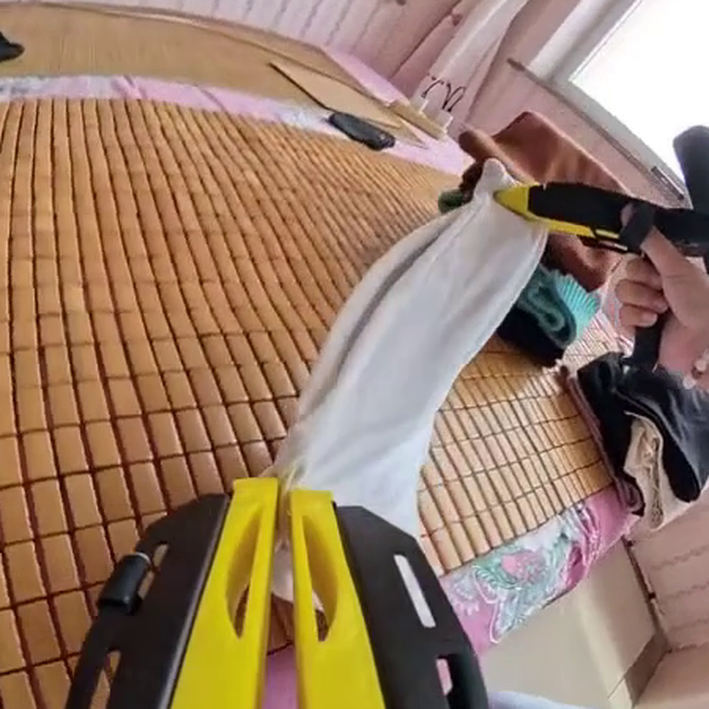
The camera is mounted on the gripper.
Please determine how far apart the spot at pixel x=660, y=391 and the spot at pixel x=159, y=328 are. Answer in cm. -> 76
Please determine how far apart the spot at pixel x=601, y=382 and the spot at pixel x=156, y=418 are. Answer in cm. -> 68
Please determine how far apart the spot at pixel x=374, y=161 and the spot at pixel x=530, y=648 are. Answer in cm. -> 134
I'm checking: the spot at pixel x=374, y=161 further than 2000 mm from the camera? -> nope
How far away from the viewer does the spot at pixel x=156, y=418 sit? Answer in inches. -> 13
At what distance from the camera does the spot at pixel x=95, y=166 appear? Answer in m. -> 0.53
